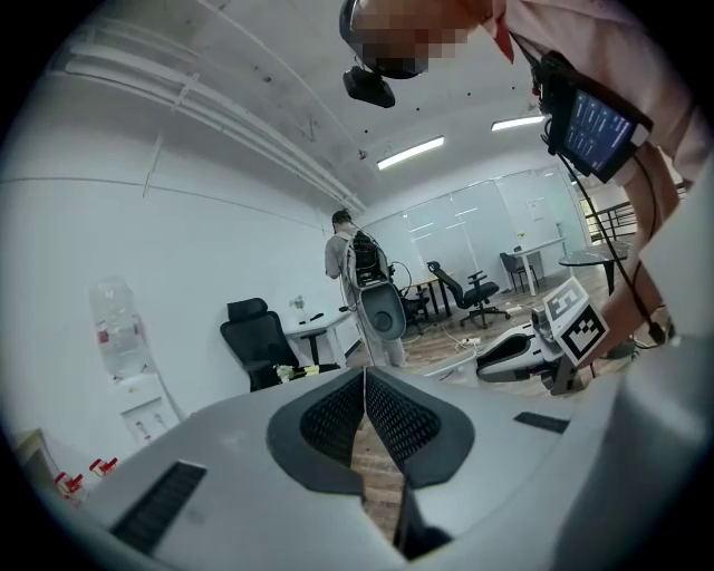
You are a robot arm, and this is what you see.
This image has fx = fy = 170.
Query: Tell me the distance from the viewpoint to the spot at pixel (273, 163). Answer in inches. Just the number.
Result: 85.0
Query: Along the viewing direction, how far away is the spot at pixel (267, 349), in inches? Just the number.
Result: 46.0
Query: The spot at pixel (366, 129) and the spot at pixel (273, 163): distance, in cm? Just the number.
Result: 177.7
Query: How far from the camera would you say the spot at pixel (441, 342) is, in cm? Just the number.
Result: 189.8
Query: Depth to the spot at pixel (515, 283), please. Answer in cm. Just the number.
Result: 270.0
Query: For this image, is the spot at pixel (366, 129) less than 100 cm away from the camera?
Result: no
